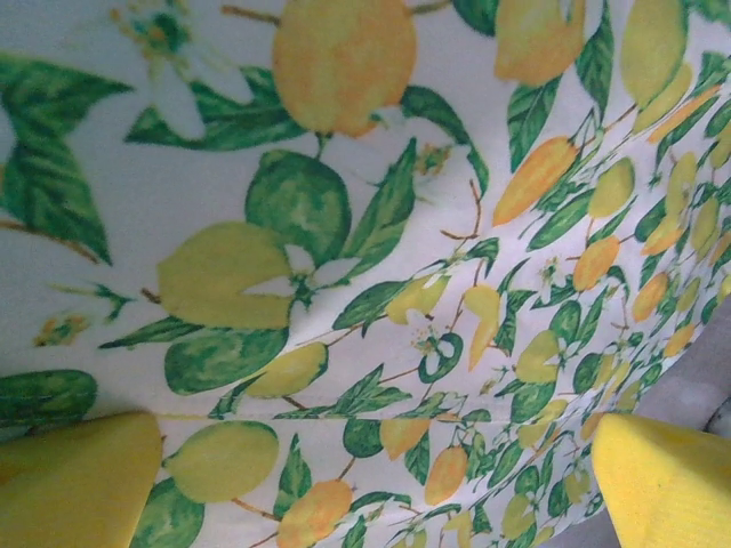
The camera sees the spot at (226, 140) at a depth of 0.075 m.
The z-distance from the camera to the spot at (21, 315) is 0.070 m.
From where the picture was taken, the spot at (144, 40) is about 0.063 m away.
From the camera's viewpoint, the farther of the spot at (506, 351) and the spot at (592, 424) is the spot at (592, 424).
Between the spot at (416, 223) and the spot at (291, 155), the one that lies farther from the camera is the spot at (416, 223).
